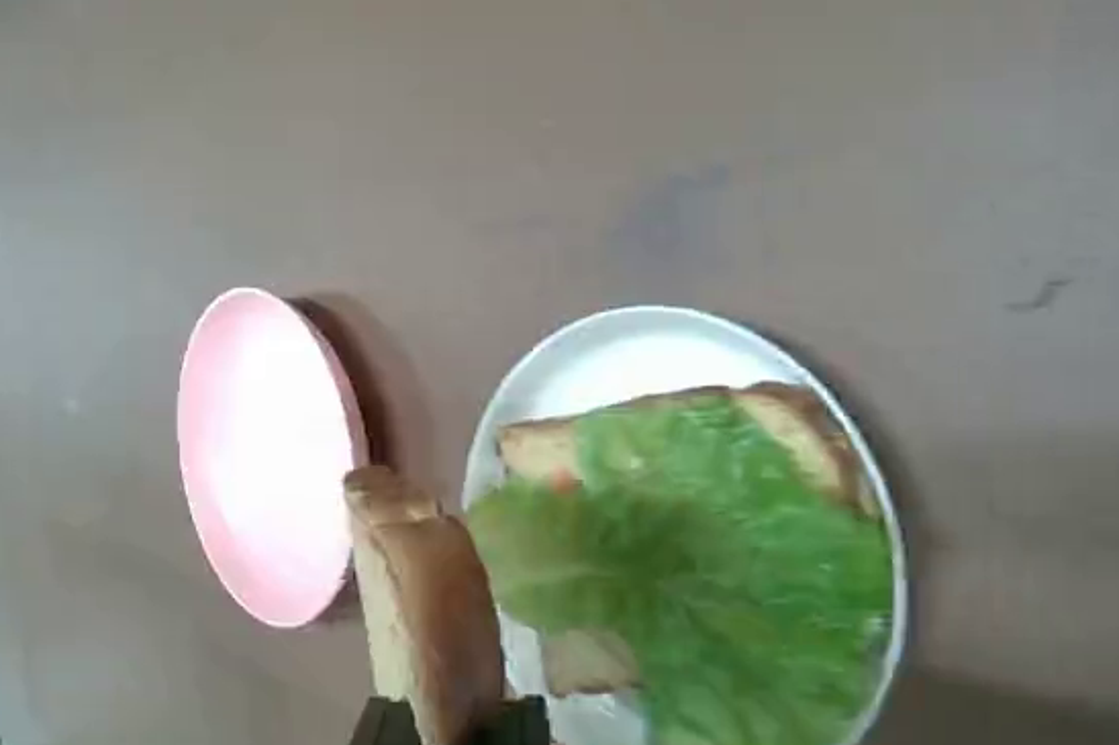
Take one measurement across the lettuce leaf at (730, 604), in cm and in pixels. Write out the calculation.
True size ~ 12.2 cm
Opposite edges: (578, 459), (852, 721)
Apparent size = sqrt((852 - 578)**2 + (721 - 459)**2) = 379 px
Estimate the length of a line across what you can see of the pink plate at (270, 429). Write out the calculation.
True size ~ 19.4 cm
Opposite edges: (272, 296), (272, 625)
Apparent size = 625 - 296 = 329 px
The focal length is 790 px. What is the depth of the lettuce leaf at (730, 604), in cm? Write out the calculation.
Depth = focal length * true size / apparent size = 790 * 12.2 / 379 = 25.4 cm
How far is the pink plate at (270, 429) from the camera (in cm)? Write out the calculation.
Depth = focal length * true size / apparent size = 790 * 19.4 / 329 = 46.6 cm
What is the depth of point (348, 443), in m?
0.399
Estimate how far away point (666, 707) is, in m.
0.259
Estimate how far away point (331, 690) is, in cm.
49.4
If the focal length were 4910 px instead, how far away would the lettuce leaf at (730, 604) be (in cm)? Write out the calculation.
Depth = focal length * true size / apparent size = 4910 * 12.2 / 379 = 158.1 cm
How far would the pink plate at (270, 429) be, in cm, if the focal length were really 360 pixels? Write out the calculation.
Depth = focal length * true size / apparent size = 360 * 19.4 / 329 = 21.2 cm
